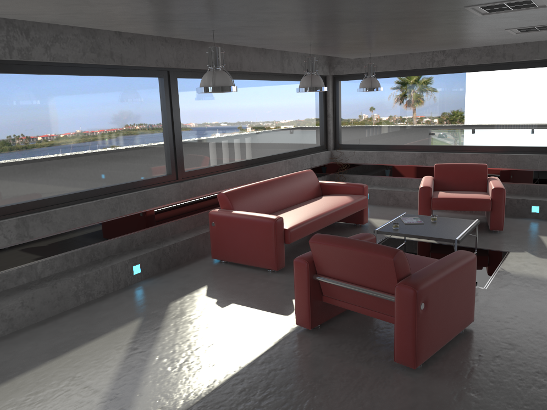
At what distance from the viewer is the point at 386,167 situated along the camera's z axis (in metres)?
9.35

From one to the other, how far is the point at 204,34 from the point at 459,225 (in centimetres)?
365

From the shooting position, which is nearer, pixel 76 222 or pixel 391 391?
pixel 391 391

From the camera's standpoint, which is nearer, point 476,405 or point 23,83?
point 476,405

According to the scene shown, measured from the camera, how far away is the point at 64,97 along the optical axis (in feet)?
17.1

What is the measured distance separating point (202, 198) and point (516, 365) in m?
4.52

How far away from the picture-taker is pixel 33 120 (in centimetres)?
495

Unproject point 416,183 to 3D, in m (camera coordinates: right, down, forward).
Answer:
(2.66, -0.41, 9.08)

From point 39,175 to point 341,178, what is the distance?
620 cm

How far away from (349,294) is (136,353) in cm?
180

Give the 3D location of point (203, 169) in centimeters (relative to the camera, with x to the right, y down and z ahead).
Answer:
(-101, -51, 700)

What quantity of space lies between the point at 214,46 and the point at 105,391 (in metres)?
3.06

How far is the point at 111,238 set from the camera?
568 cm

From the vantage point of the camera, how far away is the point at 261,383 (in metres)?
3.48

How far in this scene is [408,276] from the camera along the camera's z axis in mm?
3563

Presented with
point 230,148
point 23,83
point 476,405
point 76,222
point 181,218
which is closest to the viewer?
point 476,405

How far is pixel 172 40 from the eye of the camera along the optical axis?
6202 millimetres

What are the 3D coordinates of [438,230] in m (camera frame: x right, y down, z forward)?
(1.92, 0.30, 5.67)

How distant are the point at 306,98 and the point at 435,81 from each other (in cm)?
234

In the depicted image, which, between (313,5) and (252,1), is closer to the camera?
(252,1)

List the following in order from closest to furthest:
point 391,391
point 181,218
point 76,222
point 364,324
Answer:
point 391,391 < point 364,324 < point 76,222 < point 181,218

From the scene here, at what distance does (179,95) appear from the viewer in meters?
6.58

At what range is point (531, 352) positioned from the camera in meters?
3.74
